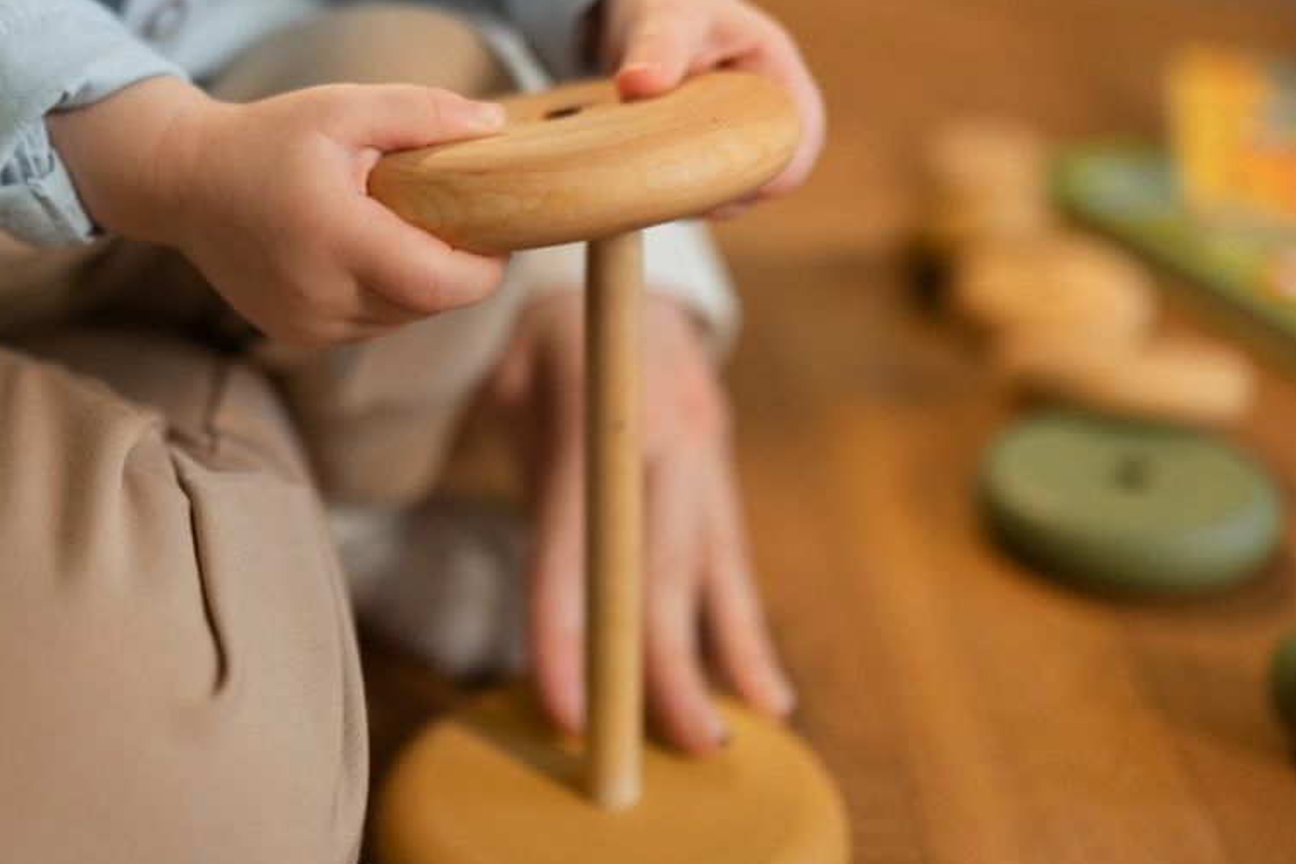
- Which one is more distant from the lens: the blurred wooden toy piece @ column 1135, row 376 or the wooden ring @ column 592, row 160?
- The blurred wooden toy piece
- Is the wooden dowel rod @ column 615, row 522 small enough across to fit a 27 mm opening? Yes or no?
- Yes
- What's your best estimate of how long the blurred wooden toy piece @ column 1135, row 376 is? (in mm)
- Roughly 74 mm
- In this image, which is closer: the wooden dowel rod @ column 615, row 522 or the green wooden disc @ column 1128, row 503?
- The wooden dowel rod
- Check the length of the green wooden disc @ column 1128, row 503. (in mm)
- Roughly 82 mm
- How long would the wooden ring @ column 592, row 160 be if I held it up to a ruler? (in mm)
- Roughly 82 mm
